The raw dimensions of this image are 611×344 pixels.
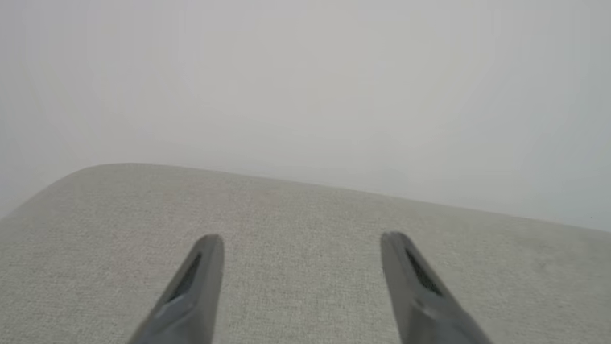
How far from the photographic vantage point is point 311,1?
54.9cm

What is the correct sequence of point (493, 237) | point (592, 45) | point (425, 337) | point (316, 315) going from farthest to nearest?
point (592, 45), point (493, 237), point (316, 315), point (425, 337)

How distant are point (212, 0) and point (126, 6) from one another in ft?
0.389

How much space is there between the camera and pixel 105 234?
36.2 cm

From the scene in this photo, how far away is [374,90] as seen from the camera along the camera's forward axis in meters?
0.604

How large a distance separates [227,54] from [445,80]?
32.5cm

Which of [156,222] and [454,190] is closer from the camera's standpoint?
[156,222]

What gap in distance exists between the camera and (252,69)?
59.2 cm

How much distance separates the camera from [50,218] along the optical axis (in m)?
0.380

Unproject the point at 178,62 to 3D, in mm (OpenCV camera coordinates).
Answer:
(-185, -160, 585)

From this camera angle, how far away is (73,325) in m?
0.267

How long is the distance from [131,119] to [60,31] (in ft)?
0.501

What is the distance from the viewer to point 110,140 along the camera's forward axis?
0.636 metres

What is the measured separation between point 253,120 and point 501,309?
0.439m

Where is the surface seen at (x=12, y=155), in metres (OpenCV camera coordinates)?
(-0.483, -0.027, 0.645)

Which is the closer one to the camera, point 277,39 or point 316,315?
point 316,315

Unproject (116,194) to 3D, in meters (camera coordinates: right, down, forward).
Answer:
(-0.203, 0.025, 0.425)

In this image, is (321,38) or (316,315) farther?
(321,38)

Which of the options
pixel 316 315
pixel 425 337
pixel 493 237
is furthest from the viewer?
pixel 493 237

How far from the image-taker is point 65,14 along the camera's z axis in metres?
0.547

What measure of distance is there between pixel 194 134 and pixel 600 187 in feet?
2.223

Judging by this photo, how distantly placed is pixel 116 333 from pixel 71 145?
476 mm

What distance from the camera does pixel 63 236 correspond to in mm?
354
